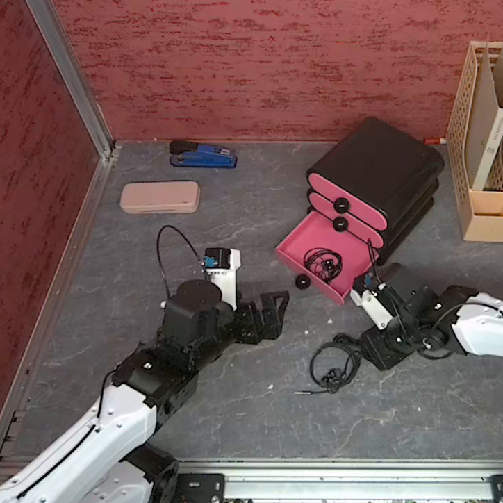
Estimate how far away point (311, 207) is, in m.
1.04
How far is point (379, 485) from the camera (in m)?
0.77
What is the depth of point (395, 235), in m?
0.97
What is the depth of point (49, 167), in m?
1.03
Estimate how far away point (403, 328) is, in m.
0.74
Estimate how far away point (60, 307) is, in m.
0.98
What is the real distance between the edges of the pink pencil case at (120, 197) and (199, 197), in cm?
17.3
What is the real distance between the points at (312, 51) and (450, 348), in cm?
67.7
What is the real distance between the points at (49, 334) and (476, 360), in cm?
79.1
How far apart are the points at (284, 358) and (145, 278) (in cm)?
32.5
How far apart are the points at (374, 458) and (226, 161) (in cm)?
69.6
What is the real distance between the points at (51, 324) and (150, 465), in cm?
43.9
